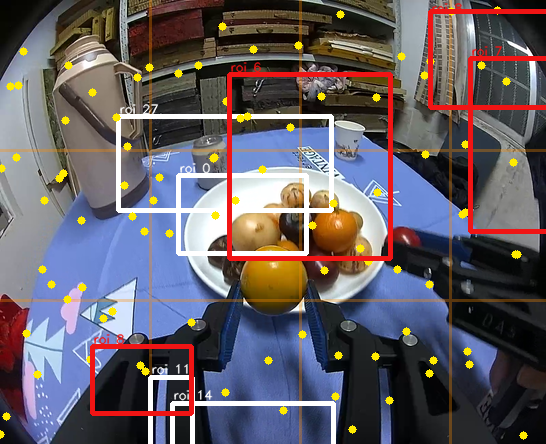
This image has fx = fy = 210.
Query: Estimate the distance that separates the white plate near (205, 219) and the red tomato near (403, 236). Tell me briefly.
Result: About 241 mm apart.
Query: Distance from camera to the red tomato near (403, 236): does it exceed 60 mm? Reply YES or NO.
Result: YES
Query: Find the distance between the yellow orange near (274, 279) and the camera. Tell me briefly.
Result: Depth: 98 mm.
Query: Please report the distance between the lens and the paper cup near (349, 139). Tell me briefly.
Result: Estimated at 417 mm.
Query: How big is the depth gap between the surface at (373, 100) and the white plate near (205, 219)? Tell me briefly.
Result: By about 864 mm.
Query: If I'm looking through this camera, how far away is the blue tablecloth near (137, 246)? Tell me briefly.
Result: 272 mm, roughly.
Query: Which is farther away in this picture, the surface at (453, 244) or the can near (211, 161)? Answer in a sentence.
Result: The farther one is the can near (211, 161).
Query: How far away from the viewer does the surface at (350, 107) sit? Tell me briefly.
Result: Close to 1193 mm.
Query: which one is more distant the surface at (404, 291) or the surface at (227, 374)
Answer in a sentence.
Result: My answer is the surface at (404, 291).
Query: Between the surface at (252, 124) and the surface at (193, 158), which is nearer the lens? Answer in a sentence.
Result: The surface at (193, 158) is closest.
